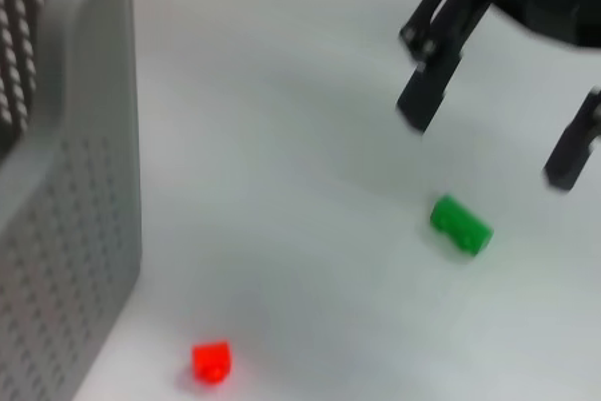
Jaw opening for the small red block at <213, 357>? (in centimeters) The real width of the small red block at <213, 357> is roughly 1.5 cm.
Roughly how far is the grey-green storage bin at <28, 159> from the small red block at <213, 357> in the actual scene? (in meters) From the grey-green storage bin at <28, 159> to the small red block at <213, 357> it is 0.151 m.
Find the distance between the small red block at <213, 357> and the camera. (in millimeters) In camera coordinates, the small red block at <213, 357> has a depth of 341 mm.
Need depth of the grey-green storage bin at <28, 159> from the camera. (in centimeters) Along the camera's viewing axis, the grey-green storage bin at <28, 159> is 20.9 cm out.
